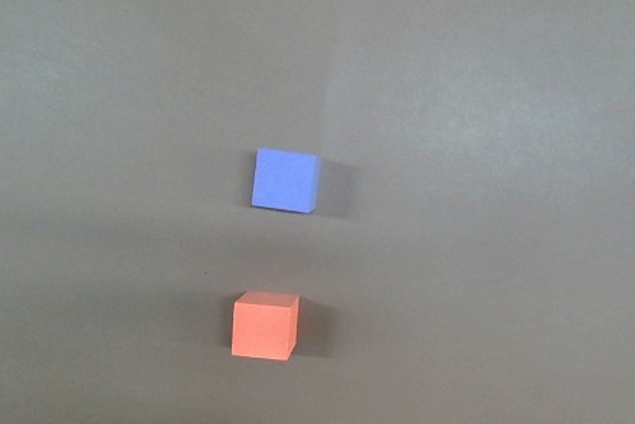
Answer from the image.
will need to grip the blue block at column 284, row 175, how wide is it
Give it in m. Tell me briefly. It measures about 0.064 meters.
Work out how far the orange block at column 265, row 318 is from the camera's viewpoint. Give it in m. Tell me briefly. Roughly 0.603 meters from the viewpoint.
